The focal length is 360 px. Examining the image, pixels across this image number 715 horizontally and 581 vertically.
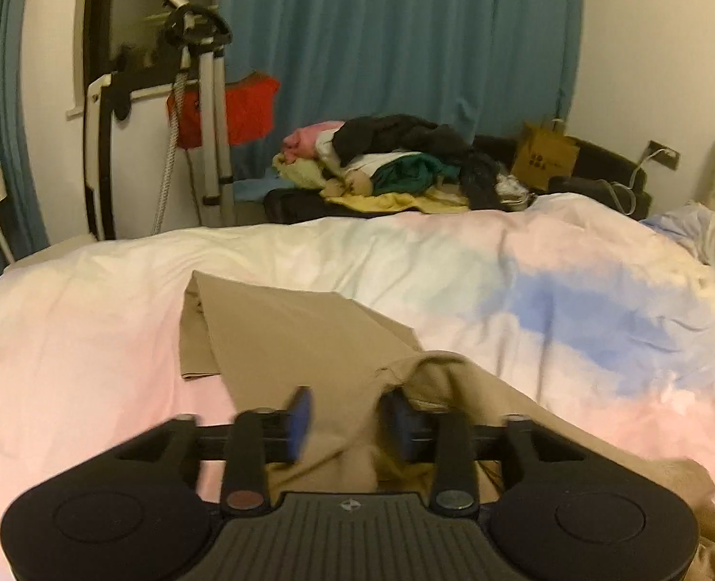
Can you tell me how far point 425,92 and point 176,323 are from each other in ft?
4.99

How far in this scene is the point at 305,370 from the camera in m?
0.18

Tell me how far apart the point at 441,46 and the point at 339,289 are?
1487 mm

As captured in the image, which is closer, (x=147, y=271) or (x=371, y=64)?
(x=147, y=271)

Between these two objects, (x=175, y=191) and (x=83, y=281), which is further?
(x=175, y=191)

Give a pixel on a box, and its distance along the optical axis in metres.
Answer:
(545, 160), 1.420 metres

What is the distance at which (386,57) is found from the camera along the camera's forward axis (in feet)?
4.21

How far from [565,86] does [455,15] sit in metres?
0.83

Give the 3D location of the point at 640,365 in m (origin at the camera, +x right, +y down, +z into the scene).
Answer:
(0.288, 0.071, 0.274)

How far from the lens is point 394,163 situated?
1.05m

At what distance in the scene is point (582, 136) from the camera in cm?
163.4

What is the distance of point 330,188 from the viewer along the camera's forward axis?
44.24 inches

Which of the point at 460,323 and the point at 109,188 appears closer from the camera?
the point at 460,323

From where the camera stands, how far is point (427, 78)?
1.37 meters

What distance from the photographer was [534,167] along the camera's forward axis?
145.3 cm

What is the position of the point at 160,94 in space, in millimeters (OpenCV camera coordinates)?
(-798, -816, 1146)

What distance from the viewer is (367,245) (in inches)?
16.33

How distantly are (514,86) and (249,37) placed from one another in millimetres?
1282
